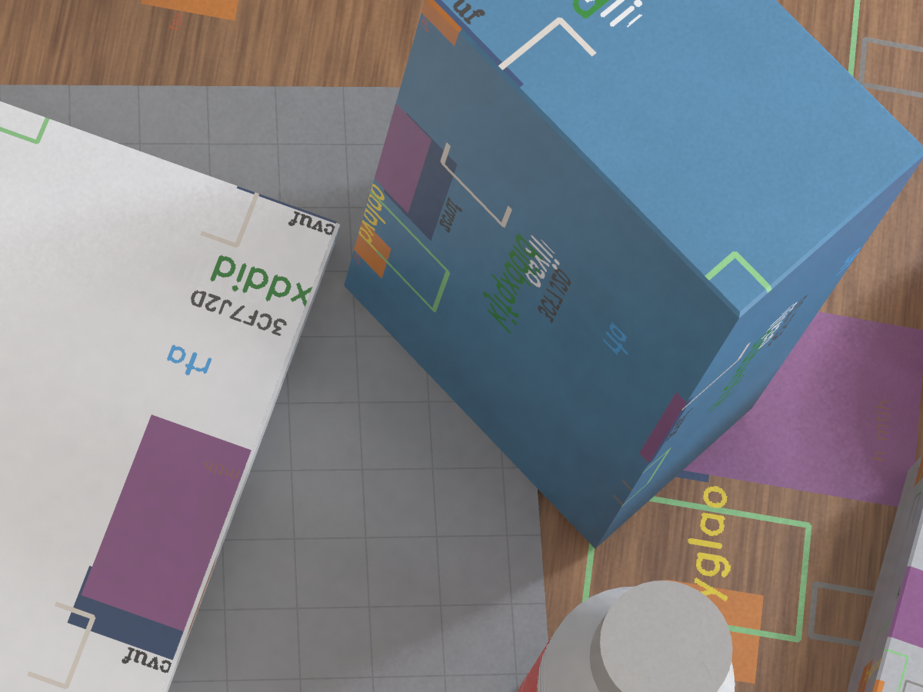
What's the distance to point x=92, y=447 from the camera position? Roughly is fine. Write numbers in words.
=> seventy-seven centimetres
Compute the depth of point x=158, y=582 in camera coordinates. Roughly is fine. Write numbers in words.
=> seventy-six centimetres
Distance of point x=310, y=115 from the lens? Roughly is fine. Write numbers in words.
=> eighty-three centimetres
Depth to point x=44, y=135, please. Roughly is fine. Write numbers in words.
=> eighty centimetres
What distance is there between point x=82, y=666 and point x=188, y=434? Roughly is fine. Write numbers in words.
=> seven centimetres
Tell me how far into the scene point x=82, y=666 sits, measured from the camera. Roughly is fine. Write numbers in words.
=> seventy-five centimetres
